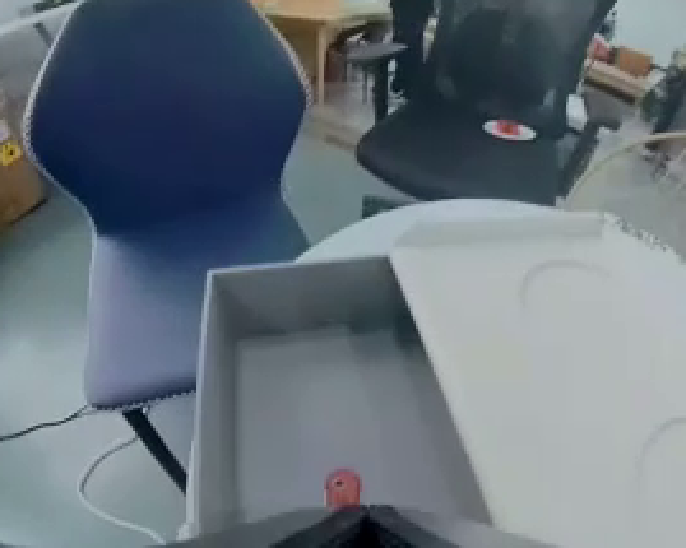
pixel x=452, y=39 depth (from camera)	1071 millimetres.
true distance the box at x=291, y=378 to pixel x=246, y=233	548 millimetres.
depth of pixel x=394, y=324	233 millimetres.
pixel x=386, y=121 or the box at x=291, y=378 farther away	Pixel x=386, y=121.
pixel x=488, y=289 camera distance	179 millimetres.
